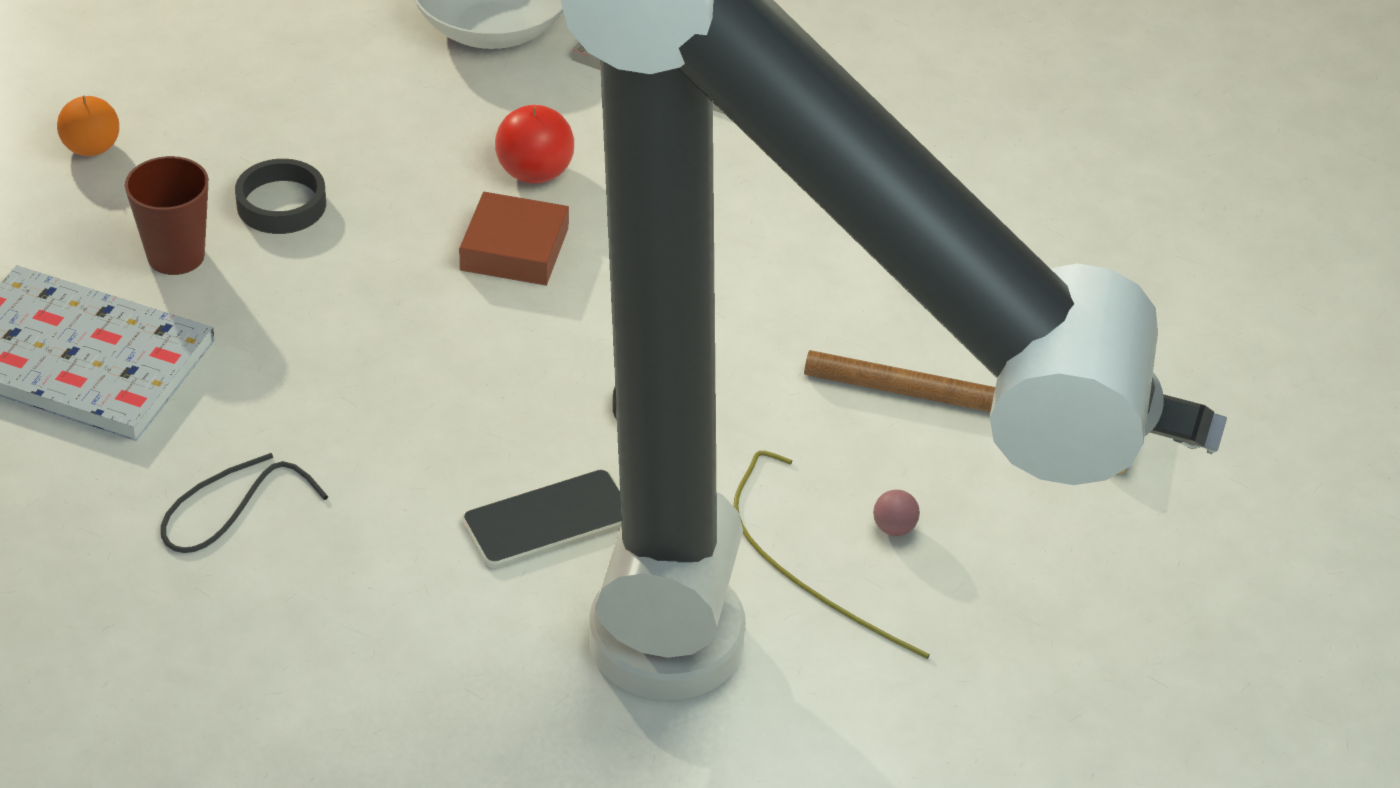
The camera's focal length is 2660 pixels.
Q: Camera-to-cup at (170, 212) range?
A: Around 2.59 m.
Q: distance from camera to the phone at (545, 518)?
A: Maybe 2.44 m.
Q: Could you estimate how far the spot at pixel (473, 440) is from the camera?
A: 2.52 m from the camera.
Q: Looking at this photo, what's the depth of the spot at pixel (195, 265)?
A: Estimated at 2.66 m.
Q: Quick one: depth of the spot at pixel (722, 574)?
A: About 2.25 m from the camera.
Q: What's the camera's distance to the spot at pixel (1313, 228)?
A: 2.79 m from the camera.
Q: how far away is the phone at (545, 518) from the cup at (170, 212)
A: Close to 0.50 m.
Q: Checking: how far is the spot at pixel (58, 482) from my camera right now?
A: 2.45 m from the camera.
